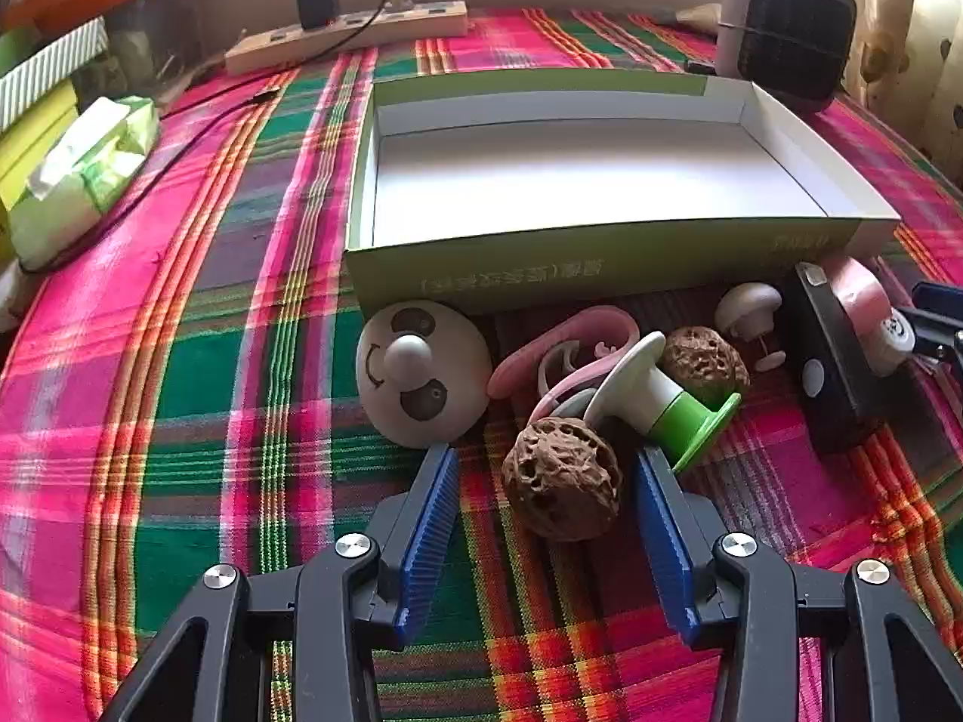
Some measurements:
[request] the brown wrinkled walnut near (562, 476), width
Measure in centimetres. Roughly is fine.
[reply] I'd say 3 centimetres.
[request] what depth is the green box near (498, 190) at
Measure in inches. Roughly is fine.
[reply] The camera is 8 inches from the green box near (498, 190).
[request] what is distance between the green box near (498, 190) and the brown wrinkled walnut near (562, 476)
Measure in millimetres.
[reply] 144 millimetres or so.
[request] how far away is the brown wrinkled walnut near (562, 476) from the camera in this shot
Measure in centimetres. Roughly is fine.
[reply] About 10 centimetres from the camera.
